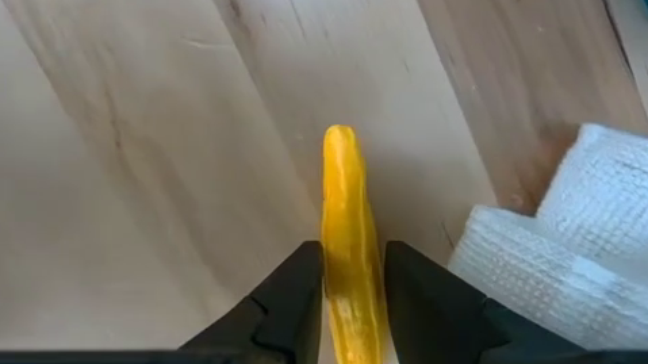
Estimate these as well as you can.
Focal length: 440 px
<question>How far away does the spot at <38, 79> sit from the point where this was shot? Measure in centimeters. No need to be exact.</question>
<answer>10 cm</answer>
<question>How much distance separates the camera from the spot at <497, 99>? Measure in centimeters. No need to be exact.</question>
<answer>11 cm</answer>
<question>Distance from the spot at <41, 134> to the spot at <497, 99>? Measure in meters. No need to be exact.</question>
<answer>0.11 m</answer>
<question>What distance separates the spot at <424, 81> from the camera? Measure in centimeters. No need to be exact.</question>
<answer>11 cm</answer>
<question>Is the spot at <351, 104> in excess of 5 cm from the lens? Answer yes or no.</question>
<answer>yes</answer>
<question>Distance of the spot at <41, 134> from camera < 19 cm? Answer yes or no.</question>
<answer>yes</answer>
